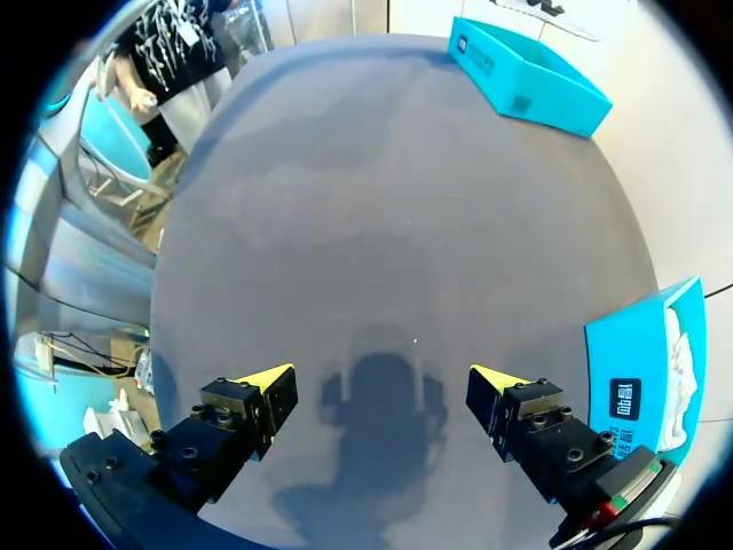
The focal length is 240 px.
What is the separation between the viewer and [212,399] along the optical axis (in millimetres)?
62

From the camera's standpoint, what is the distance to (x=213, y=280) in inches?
10.32

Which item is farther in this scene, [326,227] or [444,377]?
[326,227]

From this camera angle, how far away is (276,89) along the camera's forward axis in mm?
383

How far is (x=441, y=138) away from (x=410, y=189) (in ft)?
0.411

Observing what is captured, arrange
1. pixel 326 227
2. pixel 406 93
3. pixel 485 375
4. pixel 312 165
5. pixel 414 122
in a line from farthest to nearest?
pixel 406 93
pixel 414 122
pixel 312 165
pixel 326 227
pixel 485 375

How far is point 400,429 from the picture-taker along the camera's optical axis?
22.0 centimetres

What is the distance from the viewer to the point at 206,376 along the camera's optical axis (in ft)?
0.750

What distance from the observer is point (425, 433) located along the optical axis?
8.57 inches

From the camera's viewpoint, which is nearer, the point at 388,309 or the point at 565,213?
the point at 388,309

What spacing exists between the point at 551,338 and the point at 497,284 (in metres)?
0.104

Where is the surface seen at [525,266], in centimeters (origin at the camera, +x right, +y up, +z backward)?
(18.0, 1.9, -26.7)

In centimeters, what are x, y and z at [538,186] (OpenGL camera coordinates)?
(24.8, 15.2, -30.3)

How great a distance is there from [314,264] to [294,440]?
0.205 m

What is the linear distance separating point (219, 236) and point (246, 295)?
0.106m

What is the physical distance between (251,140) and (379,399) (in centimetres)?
45.4

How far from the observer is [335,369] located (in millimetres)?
237

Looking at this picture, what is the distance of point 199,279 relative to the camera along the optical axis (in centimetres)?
26.3

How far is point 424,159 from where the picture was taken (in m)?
0.310

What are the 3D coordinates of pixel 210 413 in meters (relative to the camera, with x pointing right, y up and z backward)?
(-0.060, -0.045, -0.058)

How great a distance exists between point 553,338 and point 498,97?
0.440 metres

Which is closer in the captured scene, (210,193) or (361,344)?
(361,344)

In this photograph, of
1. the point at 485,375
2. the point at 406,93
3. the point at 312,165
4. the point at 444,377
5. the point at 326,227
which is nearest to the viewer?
the point at 485,375
